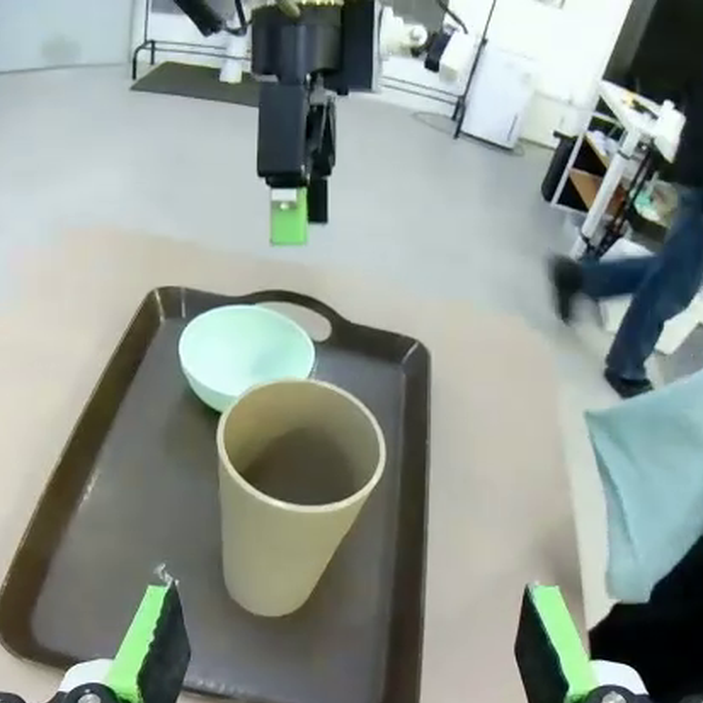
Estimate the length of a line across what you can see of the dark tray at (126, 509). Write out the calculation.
True span ≈ 29.1 cm
Edge pixels: (44, 494), (426, 520)
Span in the image = √((426 - 44)² + (520 - 494)²) = 383 px
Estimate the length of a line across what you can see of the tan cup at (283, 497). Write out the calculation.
True span ≈ 7.8 cm
Edge pixels: (220, 500), (370, 494)
Span in the image = √((370 - 220)² + (500 - 494)²) = 150 px
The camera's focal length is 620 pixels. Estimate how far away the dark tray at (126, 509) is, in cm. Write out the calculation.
Distance = focal length × true span / span in the image = 620 × 29.1 / 383 = 47.1 cm
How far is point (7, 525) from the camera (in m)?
0.418
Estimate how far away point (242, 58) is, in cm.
327.8
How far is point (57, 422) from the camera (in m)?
0.490
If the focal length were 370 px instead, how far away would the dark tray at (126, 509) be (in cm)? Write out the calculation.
Distance = focal length × true span / span in the image = 370 × 29.1 / 383 = 28.1 cm
